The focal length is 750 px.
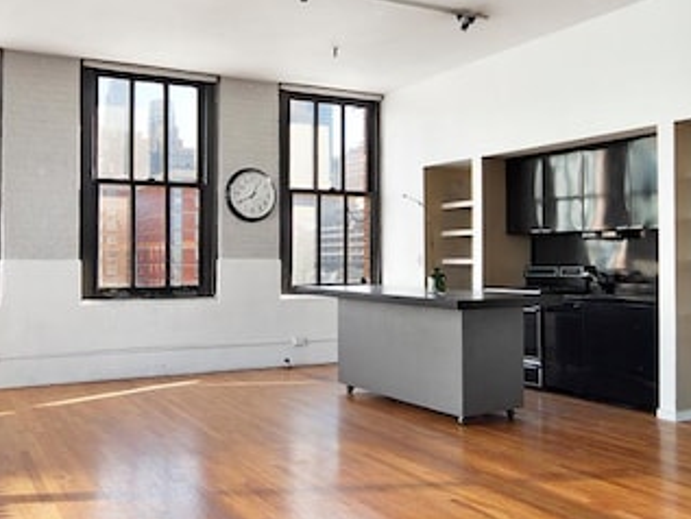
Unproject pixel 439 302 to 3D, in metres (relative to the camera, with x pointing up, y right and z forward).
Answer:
(-0.29, 0.63, 5.13)

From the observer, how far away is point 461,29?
6431 mm

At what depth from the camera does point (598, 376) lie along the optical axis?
20.4ft

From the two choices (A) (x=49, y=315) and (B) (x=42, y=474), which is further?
(A) (x=49, y=315)

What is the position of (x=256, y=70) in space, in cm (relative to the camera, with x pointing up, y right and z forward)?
(195, -93, 776)

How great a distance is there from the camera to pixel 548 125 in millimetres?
6614

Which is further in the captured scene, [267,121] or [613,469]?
[267,121]

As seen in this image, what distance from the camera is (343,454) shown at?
4501mm

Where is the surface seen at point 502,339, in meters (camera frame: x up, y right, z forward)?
(-0.57, 1.12, 5.50)

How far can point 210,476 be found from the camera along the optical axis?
403 centimetres

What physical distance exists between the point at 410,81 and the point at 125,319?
3985 mm

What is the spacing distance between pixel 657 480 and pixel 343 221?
5349 mm

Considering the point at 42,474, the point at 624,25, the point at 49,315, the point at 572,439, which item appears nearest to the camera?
the point at 42,474

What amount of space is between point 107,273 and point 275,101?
2.63 meters

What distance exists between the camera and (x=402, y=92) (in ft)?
28.5

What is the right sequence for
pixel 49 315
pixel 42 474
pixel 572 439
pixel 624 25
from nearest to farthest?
pixel 42 474 → pixel 572 439 → pixel 624 25 → pixel 49 315

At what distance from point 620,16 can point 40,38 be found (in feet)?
15.9

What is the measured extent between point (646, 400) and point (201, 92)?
5195 millimetres

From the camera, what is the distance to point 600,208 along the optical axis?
6.47 m

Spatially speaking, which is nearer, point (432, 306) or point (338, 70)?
point (432, 306)

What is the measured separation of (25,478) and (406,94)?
6035 mm

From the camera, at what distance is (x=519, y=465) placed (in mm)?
4312

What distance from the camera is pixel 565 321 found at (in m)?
6.55
